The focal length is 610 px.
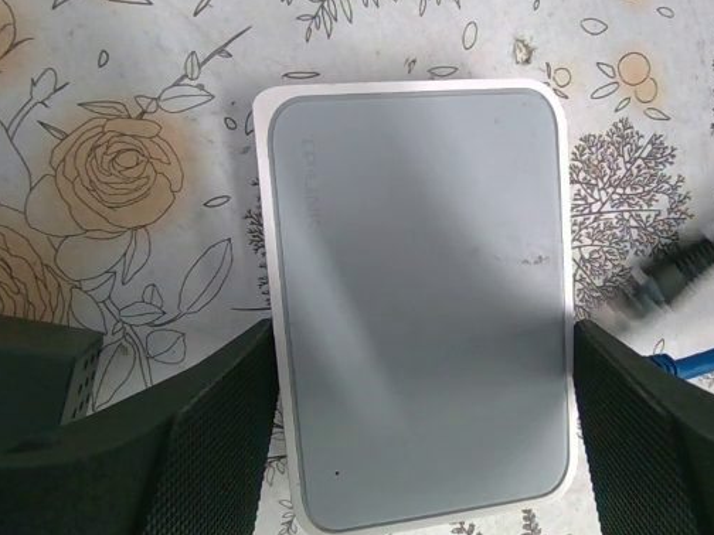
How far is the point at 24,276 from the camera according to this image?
145mm

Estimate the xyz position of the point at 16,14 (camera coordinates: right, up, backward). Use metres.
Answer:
(-0.072, 0.054, -0.138)

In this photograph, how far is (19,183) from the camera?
0.468 feet

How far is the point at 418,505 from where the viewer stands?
0.470ft

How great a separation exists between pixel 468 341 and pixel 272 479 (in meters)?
0.065

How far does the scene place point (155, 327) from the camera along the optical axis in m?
0.152

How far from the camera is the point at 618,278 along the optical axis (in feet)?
0.578

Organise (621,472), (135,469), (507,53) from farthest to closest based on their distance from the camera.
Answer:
(507,53) > (621,472) > (135,469)

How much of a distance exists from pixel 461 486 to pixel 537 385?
0.030m

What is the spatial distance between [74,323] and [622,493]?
0.403 feet

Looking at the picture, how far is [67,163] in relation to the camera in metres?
0.144

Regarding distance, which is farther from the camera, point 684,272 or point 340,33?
point 684,272

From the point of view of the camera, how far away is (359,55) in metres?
0.153

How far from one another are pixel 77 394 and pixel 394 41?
107mm

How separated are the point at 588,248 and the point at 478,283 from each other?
0.055m

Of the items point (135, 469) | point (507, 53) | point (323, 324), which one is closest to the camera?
point (135, 469)

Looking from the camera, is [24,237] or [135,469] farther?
[24,237]

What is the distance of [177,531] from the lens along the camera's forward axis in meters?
0.091

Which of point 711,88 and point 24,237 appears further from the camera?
point 711,88

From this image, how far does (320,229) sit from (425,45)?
60mm

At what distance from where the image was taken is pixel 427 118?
0.431 ft

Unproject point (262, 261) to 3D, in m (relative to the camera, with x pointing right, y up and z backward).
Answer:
(-0.023, 0.002, -0.155)

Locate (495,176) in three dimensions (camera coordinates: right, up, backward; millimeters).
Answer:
(31, 21, -134)
